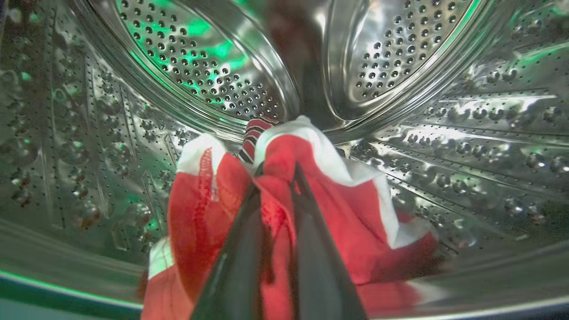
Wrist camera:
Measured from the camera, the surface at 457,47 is 12.1 in away.
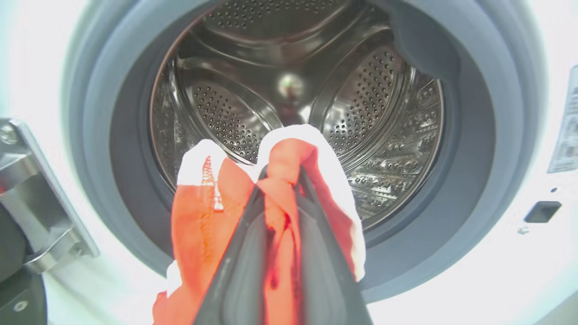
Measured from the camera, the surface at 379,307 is 10.1 in away.
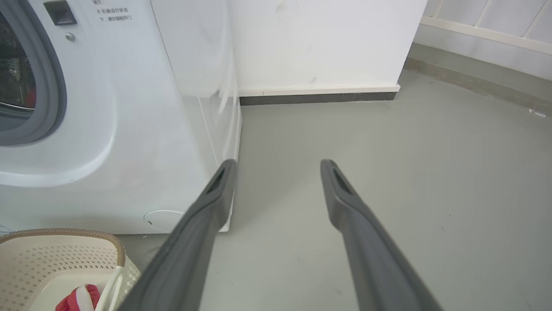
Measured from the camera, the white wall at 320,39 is 29.9 in away.
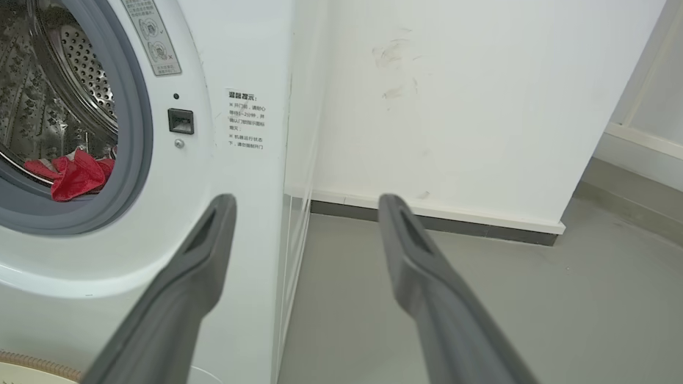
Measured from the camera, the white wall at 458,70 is 32.9 in away.
